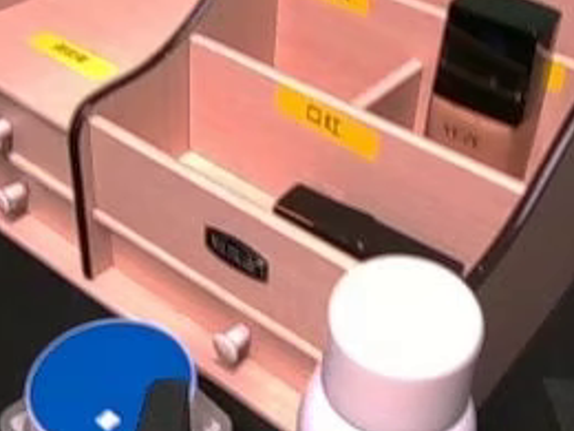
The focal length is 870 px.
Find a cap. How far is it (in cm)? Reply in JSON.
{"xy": [402, 317], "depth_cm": 18.9}
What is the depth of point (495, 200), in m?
0.30
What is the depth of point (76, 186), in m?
0.35
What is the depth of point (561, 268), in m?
0.38
